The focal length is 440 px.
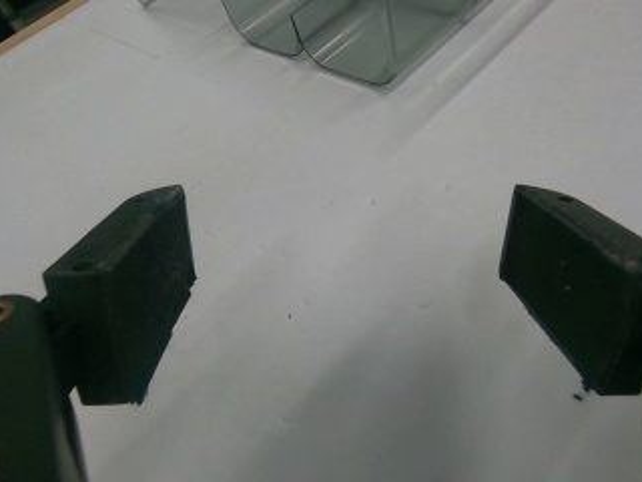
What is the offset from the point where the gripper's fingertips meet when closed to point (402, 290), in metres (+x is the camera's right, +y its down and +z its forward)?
(0.019, 0.020, 0.028)

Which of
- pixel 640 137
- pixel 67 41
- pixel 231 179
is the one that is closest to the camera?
pixel 640 137

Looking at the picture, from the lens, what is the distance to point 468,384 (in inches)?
4.52

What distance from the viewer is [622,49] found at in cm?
17.5

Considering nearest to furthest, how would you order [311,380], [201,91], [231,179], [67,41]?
[311,380], [231,179], [201,91], [67,41]

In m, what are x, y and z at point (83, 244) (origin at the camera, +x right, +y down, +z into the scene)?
(-0.043, 0.001, 0.080)

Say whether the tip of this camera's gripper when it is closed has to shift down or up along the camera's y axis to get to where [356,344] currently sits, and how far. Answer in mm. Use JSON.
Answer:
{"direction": "down", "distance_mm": 35}

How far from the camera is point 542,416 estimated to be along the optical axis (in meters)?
0.106

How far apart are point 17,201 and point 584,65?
10.50 inches

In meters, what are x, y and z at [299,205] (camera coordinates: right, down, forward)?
(-0.008, -0.013, 0.168)

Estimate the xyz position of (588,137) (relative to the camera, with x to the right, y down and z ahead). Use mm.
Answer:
(95, -37, 153)

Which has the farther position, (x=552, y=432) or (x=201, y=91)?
(x=201, y=91)

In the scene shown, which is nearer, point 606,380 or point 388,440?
point 606,380

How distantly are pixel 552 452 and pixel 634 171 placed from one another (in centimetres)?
9.5

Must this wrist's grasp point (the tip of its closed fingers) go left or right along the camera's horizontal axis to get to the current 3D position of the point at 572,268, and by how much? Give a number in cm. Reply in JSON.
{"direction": "right", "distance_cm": 4.1}

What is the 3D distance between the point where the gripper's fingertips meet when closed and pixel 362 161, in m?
0.072

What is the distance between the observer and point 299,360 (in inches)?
5.14

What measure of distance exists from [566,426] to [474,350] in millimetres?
28

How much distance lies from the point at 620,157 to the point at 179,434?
0.546ft

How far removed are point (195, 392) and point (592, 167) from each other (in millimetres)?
149

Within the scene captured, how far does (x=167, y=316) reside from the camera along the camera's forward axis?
0.093m

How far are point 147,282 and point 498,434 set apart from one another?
90mm

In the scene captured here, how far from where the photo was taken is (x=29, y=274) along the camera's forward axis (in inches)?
7.19

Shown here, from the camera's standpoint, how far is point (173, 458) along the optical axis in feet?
0.402

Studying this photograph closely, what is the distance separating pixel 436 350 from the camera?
0.122 m

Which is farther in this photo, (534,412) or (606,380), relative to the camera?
(534,412)

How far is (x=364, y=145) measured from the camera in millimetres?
179
